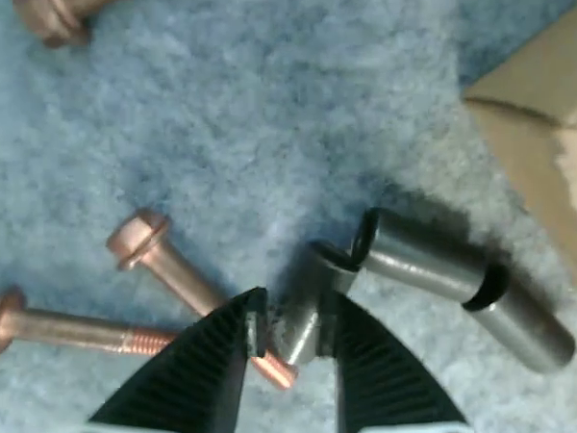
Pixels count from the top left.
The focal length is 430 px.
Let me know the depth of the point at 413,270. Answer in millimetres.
122 mm.
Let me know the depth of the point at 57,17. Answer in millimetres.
103 mm.
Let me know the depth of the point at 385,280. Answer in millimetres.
139 mm.
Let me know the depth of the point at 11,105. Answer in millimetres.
125 mm.
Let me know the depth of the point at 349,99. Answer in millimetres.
121 mm.
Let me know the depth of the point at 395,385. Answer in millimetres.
87 mm.
